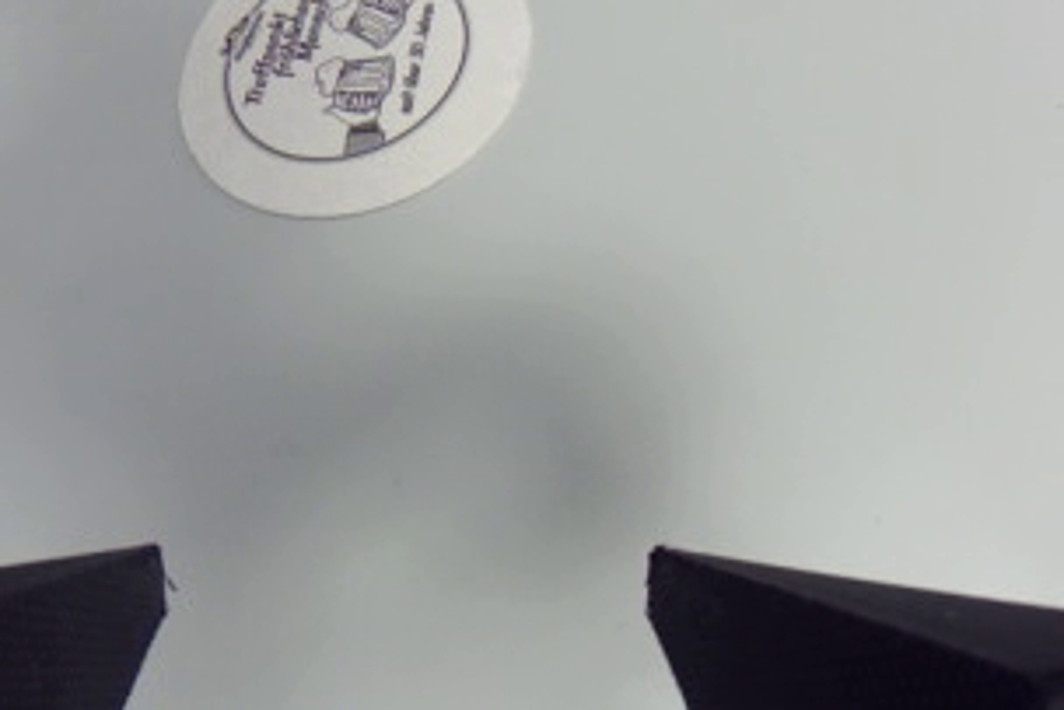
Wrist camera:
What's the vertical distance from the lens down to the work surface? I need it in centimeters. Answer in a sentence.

The camera is 17.6 centimeters above the work surface.

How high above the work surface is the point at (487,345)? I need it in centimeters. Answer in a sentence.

Measured up from the work surface, the point at (487,345) is at 0.0 centimeters.

